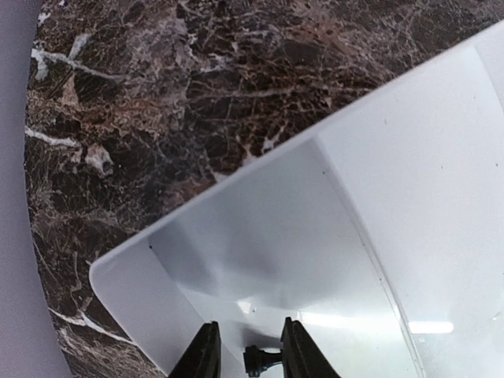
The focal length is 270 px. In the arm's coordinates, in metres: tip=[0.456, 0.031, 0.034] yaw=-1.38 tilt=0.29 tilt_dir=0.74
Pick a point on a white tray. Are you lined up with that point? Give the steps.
White tray: pixel (260, 228)
Where the gripper would land: (256, 313)
Gap right in the picture ≈ 0.001 m
Gap up in the picture ≈ 0.038 m
Picture right, in the arm's axes = (cos(yaw), sin(yaw)) = (cos(-1.38), sin(-1.38)) = (0.190, -0.982)
Picture up, in the arm's axes = (-sin(yaw), cos(yaw)) = (0.982, 0.190)
Move = gap right × picture right + gap up × picture up = 0.001 × (0.190, -0.982) + 0.038 × (0.982, 0.190) = (0.038, 0.006) m
New position = tip + move = (0.456, 0.031) + (0.038, 0.006) = (0.494, 0.037) m
Distance to move = √(0.038² + 0.006²) = 0.038 m
Lined up (within 0.02 m)? 0.038 ≥ 0.02, so no
